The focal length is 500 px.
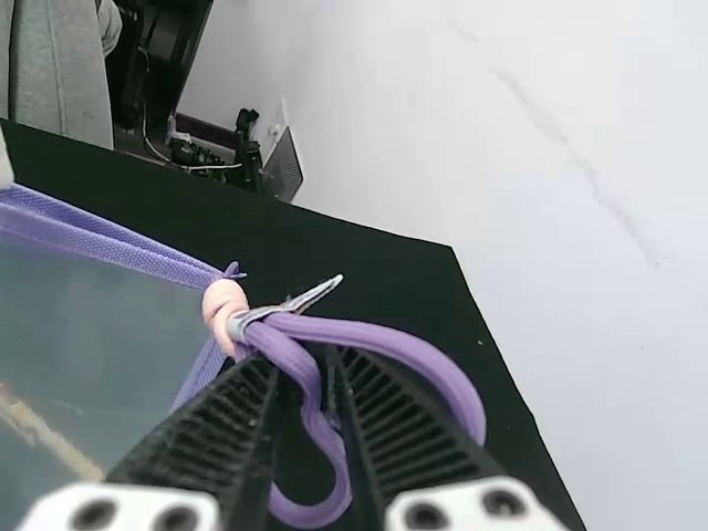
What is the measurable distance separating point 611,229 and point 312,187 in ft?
2.82

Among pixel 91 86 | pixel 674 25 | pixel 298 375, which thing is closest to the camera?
pixel 298 375

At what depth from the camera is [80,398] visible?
0.34m

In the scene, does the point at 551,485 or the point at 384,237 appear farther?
the point at 384,237

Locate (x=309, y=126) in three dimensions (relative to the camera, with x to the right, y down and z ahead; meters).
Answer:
(-0.107, -0.382, 1.426)

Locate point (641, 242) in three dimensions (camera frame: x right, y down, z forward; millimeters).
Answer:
(316, -19, 538)

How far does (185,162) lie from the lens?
177.1cm

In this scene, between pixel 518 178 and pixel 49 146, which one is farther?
pixel 518 178

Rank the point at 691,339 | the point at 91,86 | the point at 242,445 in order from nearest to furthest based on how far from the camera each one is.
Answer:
the point at 242,445 → the point at 691,339 → the point at 91,86

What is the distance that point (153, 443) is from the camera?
91 millimetres

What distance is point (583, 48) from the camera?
65.4 cm

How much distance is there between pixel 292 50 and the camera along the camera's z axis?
1682 mm

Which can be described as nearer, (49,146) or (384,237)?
(49,146)

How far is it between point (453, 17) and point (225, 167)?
40.39 inches

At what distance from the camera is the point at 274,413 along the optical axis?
4.35 inches

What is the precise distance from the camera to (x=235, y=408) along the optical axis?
0.10m

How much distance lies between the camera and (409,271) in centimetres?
67.5

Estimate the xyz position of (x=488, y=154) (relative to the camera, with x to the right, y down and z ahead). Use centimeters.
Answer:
(21.8, -16.3, 77.1)

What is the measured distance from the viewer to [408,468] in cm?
8.9

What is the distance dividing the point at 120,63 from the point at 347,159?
99.1 cm

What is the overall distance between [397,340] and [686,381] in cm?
47.9

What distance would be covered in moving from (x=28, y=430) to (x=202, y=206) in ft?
0.98

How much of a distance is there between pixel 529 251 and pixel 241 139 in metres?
1.37
